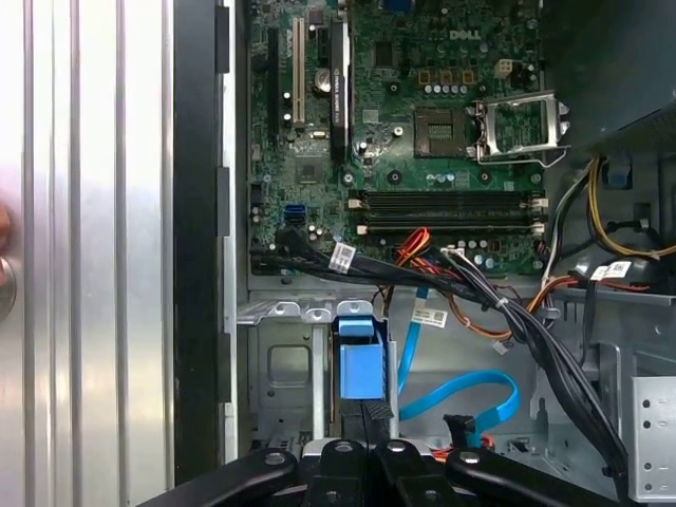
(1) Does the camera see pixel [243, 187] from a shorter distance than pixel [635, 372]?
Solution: Nope.
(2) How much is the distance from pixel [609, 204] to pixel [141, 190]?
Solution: Approx. 16.0 inches.
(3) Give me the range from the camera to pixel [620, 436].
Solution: Approx. 10.0 inches.
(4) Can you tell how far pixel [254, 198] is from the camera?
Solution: Approx. 13.3 inches.
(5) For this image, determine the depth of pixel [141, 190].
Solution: Approx. 14.2 inches.
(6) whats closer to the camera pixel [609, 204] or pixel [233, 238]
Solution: Pixel [233, 238].
